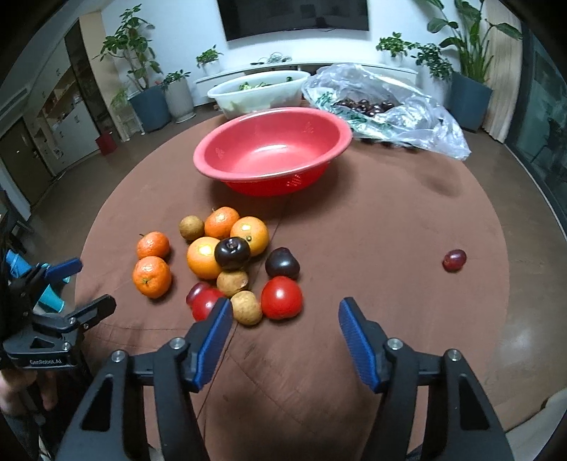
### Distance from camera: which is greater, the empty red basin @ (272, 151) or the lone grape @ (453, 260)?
empty red basin

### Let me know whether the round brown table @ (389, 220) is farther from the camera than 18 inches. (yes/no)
no

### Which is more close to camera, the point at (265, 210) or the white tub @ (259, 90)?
point at (265, 210)

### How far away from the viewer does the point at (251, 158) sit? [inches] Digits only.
12.1

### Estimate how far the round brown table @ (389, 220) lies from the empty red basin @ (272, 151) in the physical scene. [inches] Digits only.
8.0

